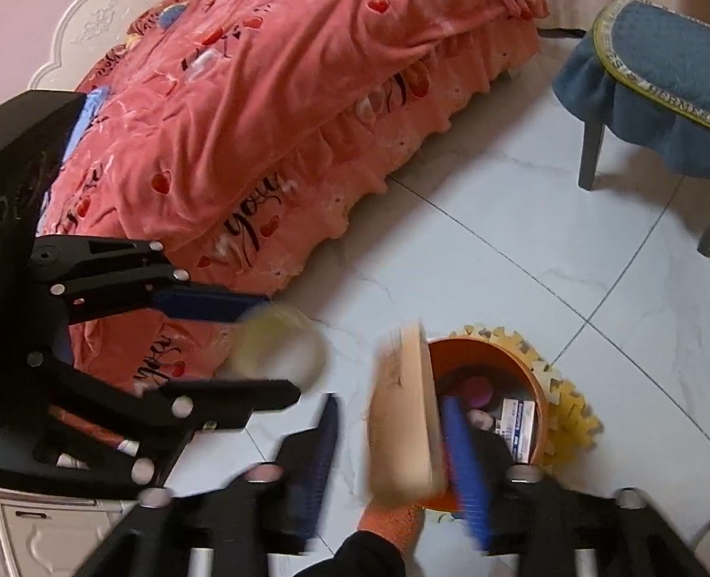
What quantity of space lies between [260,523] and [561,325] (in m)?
0.765

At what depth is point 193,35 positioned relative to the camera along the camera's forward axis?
0.893m

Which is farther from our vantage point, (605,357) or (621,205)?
(621,205)

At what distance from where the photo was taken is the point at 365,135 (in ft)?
2.535

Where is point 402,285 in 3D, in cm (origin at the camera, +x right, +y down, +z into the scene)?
(11.3, -0.8, 87.3)

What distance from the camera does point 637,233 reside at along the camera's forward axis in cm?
66.7

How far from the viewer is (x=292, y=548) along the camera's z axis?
63 mm

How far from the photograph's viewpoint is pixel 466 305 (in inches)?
31.00

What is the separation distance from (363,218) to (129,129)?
668 millimetres

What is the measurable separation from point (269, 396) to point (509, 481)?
89 mm

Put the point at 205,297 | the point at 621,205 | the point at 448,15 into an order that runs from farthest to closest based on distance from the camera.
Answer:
1. the point at 621,205
2. the point at 448,15
3. the point at 205,297

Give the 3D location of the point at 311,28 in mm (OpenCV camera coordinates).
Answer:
(-94, -500, 570)

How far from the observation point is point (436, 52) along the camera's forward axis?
69.3cm

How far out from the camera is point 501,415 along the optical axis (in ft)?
1.828

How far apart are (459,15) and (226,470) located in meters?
1.306

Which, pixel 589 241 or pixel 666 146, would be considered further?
pixel 589 241

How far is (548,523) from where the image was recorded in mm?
54
